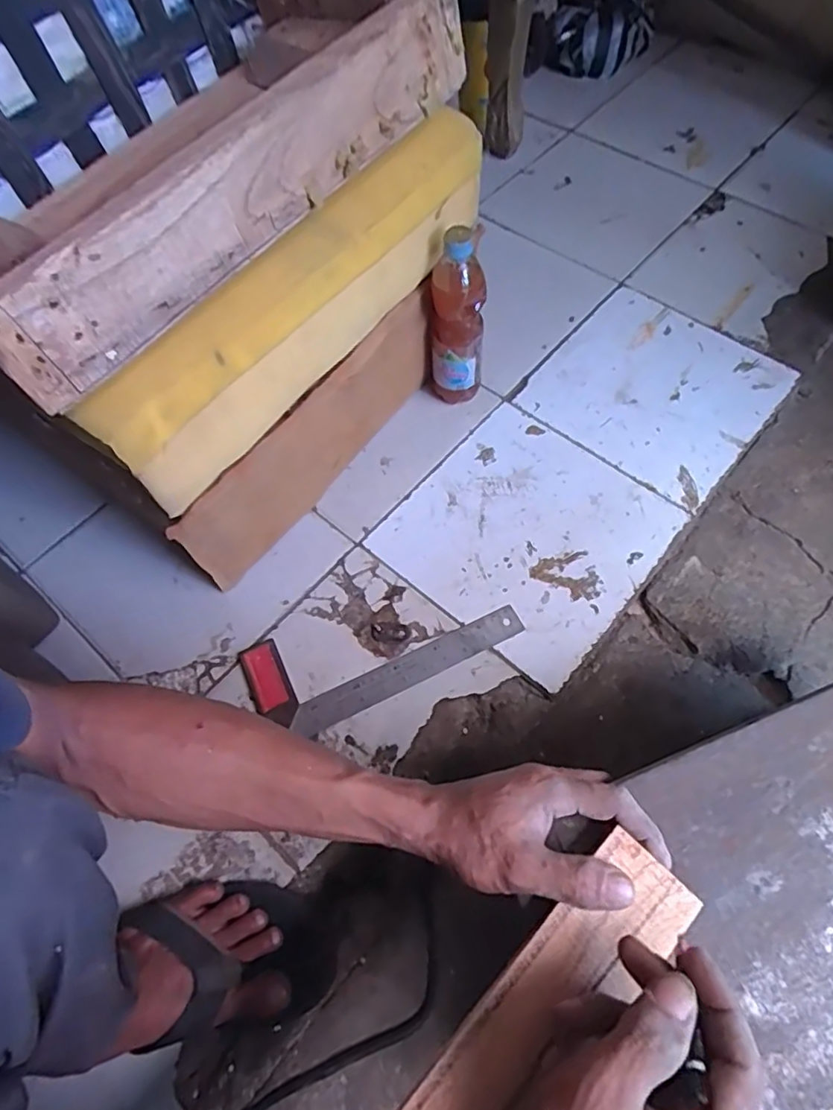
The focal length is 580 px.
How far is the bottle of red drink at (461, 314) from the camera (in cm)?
72.8
